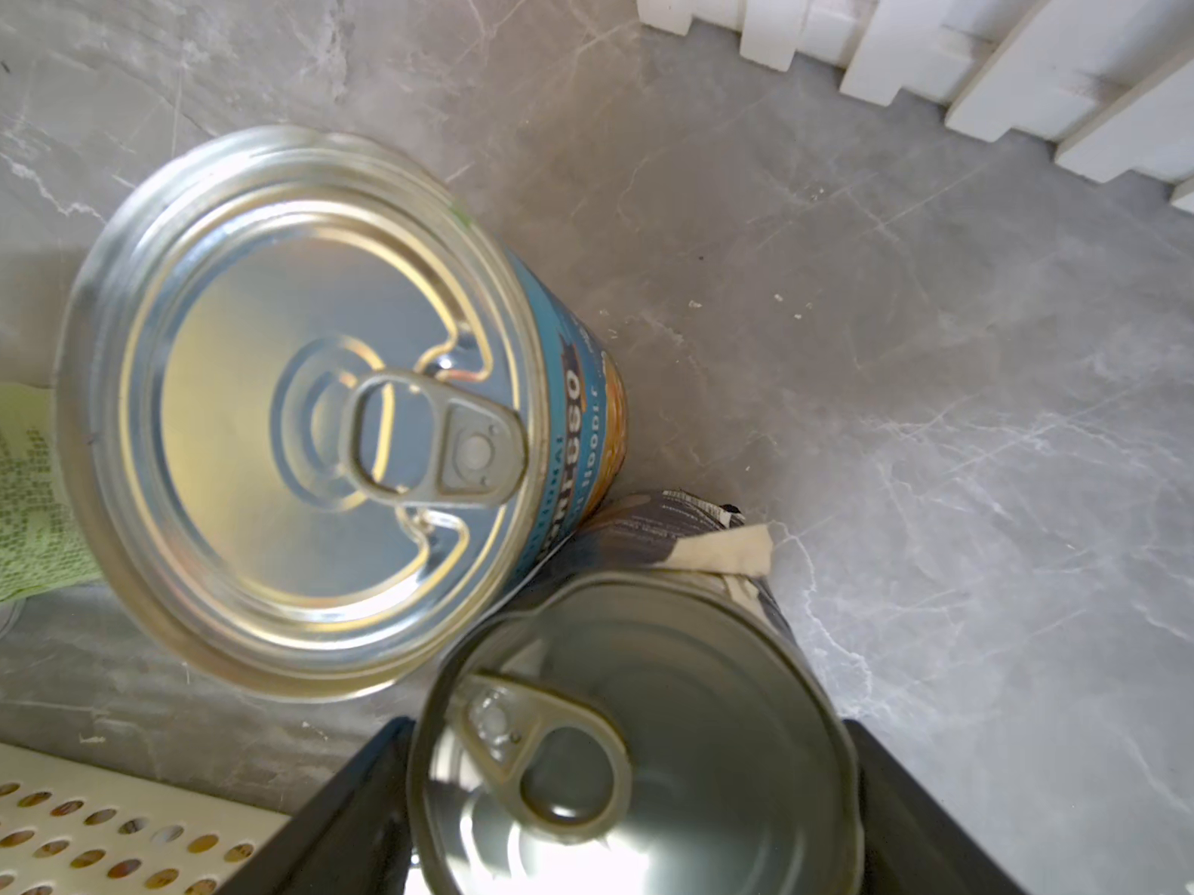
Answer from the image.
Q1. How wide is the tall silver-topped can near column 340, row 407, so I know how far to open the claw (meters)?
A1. I'd estimate 0.09 m.

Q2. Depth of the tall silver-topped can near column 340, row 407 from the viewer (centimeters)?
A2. Close to 8 cm.

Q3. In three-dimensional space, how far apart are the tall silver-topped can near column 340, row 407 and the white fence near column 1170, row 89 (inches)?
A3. ~8 in

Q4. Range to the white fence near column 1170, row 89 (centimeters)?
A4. It's about 13 cm away.

